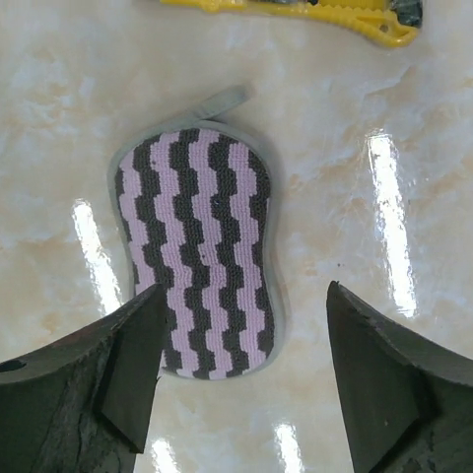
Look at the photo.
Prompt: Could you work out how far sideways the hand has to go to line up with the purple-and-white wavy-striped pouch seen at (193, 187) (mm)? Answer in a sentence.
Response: Compared with the fingertips, the purple-and-white wavy-striped pouch seen at (193, 187) sits off to the side by 29 mm left.

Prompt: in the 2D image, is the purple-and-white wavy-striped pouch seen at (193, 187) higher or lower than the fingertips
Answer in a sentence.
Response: The purple-and-white wavy-striped pouch seen at (193, 187) is higher in the 2D image.

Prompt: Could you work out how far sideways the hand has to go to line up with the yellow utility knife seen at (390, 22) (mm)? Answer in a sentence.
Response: Compared with the fingertips, the yellow utility knife seen at (390, 22) sits off to the side by 68 mm right.

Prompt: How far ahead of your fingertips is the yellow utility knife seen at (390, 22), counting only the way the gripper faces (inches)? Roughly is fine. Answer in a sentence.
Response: Only counting the approach direction, the yellow utility knife seen at (390, 22) is forward of the fingertip plane by 5 in.

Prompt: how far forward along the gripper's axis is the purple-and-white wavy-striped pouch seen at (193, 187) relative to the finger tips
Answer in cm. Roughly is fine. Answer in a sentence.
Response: The gripper's remaining advance to be level with the purple-and-white wavy-striped pouch seen at (193, 187) is 7 cm.

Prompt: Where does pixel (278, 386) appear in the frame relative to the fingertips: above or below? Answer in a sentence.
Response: In the frame, pixel (278, 386) is below the fingertips.

